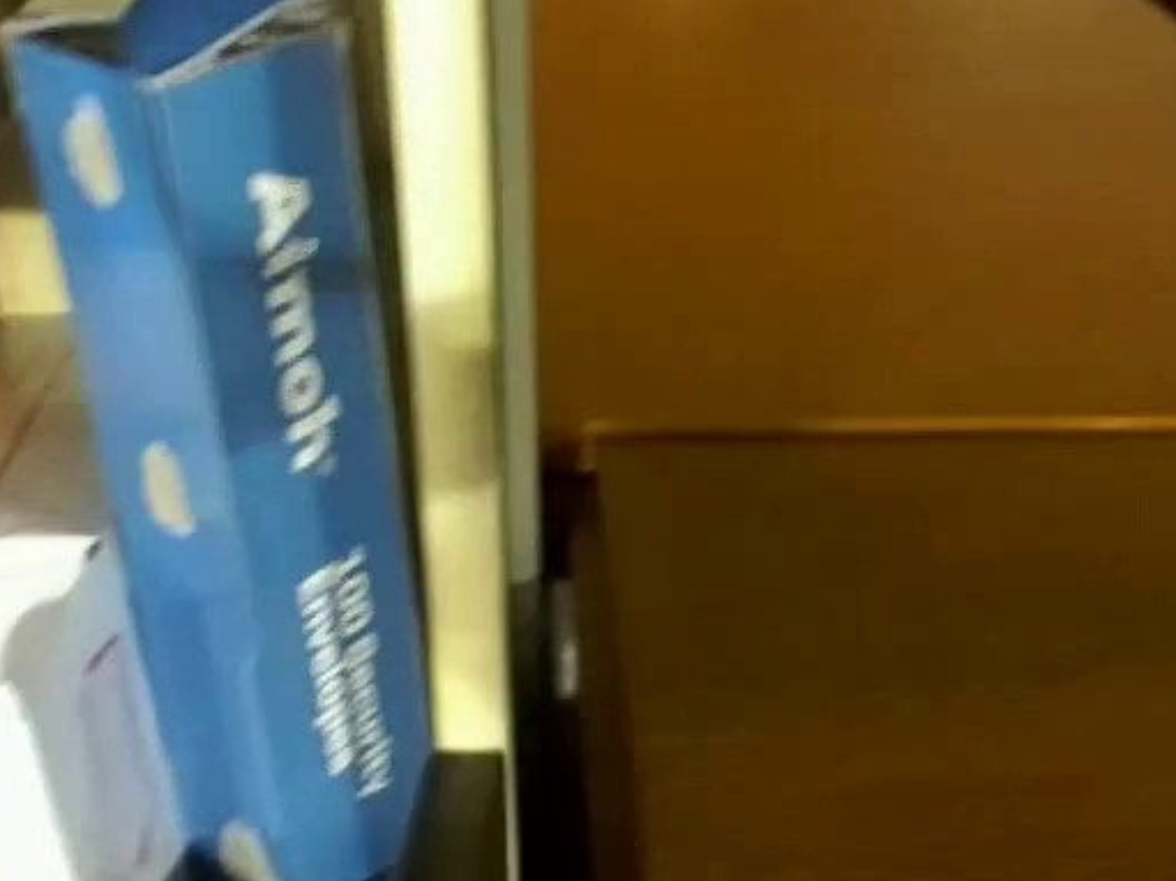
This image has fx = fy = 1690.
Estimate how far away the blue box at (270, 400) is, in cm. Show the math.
Actual size ≈ 5.4 cm
Endpoints: (90, 416), (395, 390)
Apparent size = √((395 − 90)² + (416 − 390)²) = 306 px
Distance = focal length × actual size / apparent size = 1690 × 5.4 / 306 = 29.8 cm
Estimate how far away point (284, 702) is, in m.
0.322
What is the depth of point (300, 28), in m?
0.269
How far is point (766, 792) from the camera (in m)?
0.374
